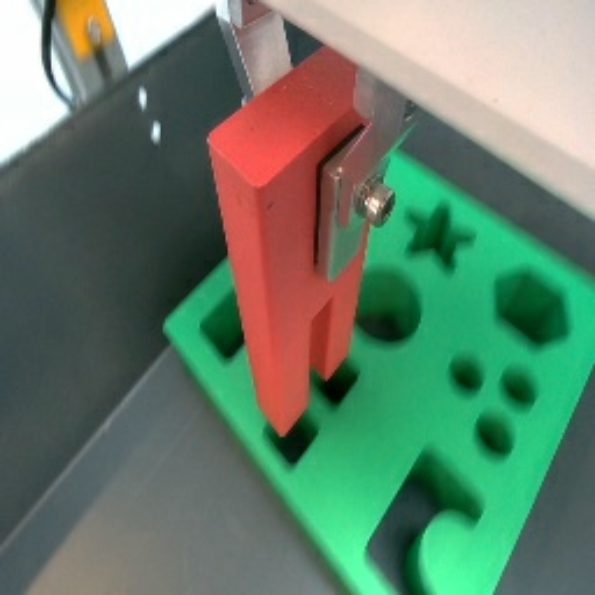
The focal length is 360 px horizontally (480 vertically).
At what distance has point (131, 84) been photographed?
0.244 m

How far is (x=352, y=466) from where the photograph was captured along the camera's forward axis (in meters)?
0.213

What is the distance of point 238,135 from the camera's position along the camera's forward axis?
112mm

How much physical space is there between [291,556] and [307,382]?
96mm

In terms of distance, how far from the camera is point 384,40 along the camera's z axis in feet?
0.244

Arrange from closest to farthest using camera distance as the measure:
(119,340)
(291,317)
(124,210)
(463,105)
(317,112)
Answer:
(463,105) < (317,112) < (291,317) < (124,210) < (119,340)

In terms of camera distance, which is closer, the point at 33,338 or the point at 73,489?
the point at 33,338

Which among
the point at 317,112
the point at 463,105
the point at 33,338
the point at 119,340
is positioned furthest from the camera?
the point at 119,340

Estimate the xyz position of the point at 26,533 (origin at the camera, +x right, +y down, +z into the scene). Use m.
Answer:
(-0.185, 0.125, 0.253)

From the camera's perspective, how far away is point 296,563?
235 millimetres

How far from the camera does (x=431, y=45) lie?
6.9cm

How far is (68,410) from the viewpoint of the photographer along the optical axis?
26.2cm

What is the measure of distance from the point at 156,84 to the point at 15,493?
235mm

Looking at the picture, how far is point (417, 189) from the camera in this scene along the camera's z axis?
31.0 centimetres

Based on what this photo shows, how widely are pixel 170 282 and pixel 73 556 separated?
6.32 inches

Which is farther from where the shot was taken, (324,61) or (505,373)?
(505,373)

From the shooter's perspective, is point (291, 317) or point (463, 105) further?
point (291, 317)

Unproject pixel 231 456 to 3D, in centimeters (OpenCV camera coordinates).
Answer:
(-4.4, 8.9, 26.8)

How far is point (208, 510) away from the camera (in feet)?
0.829

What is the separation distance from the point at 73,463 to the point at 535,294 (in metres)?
0.363

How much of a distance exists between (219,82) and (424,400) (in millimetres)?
236

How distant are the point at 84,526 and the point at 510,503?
0.898ft

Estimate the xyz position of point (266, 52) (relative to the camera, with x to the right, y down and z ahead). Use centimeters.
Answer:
(-0.9, -6.4, 12.6)
